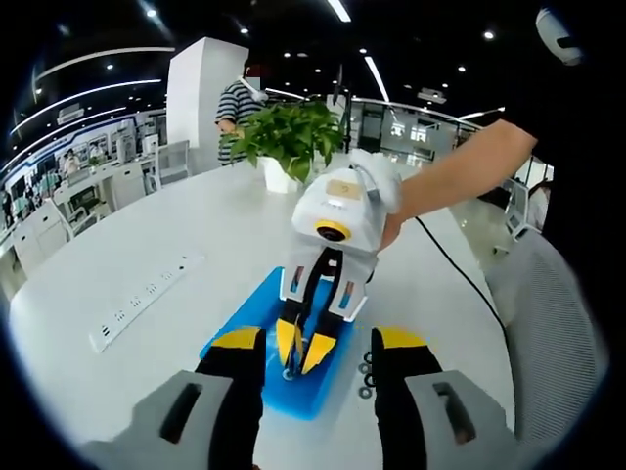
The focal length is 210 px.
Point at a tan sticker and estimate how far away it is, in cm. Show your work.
Pixel: (337, 188)
Opposite edges: (326, 186), (360, 192)
Span in the image = sqrt((360 - 326)**2 + (192 - 186)**2) = 35 px
Real span ~ 2.4 cm
Depth = focal length * real span / span in the image = 210 * 2.4 / 35 = 14.4 cm
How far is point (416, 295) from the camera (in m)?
0.308
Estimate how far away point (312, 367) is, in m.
0.160
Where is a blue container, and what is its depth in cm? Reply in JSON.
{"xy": [298, 397], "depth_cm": 16.6}
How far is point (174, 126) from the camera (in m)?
2.395
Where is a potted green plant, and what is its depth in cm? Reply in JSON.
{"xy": [284, 136], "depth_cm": 54.7}
